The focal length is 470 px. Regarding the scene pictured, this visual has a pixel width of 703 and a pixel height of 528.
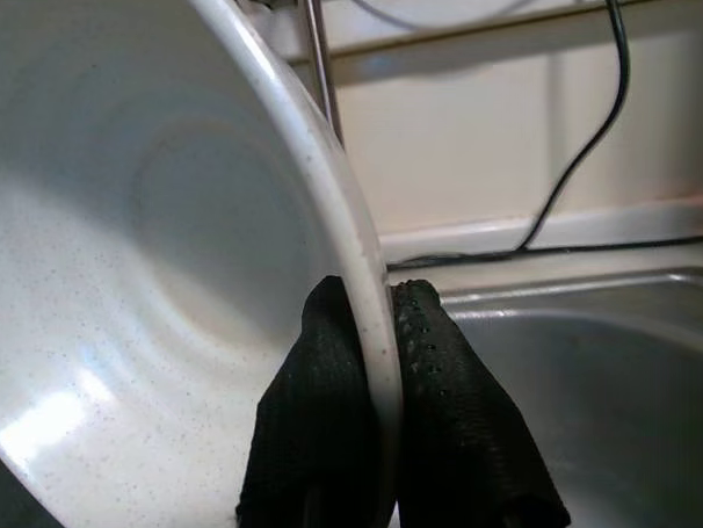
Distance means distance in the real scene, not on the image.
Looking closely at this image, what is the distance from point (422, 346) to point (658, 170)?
43.4 centimetres

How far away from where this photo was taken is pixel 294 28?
14.29 inches

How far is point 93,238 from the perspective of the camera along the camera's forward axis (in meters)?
0.15

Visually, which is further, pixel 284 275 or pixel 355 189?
pixel 284 275

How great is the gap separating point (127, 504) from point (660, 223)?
445mm

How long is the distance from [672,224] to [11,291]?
469 millimetres

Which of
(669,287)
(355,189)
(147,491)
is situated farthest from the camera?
(669,287)

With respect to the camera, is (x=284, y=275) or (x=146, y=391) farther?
(x=146, y=391)

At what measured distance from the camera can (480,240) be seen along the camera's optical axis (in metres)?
0.43

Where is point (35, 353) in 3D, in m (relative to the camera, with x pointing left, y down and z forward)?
(0.109, 0.031, 0.157)

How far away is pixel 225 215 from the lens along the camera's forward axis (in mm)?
133

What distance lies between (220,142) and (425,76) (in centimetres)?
31.5

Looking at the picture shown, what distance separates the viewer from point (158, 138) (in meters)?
0.13

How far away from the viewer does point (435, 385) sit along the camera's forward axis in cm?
6.2

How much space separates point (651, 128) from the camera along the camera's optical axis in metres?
0.39

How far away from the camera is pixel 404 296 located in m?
0.08

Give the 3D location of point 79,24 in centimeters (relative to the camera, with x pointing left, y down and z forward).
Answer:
(6.4, -5.6, 10.8)

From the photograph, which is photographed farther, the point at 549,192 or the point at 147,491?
the point at 549,192

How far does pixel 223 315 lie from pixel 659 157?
0.41 metres

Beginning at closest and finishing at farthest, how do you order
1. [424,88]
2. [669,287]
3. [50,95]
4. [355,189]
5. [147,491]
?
[355,189]
[50,95]
[147,491]
[669,287]
[424,88]

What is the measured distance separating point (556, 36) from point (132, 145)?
361mm

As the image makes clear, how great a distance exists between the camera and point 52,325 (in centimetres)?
15.8

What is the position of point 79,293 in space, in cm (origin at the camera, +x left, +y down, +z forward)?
(9.4, 1.0, 15.8)
